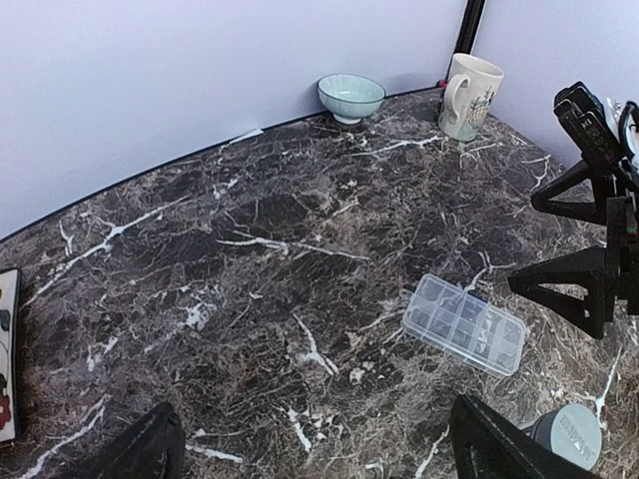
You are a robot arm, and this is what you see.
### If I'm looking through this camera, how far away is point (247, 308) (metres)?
0.323m

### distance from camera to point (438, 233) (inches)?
15.9in

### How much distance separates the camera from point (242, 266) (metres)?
0.353m

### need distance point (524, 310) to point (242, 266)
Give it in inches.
12.7in

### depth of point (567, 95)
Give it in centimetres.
14.6cm

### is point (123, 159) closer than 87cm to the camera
Yes

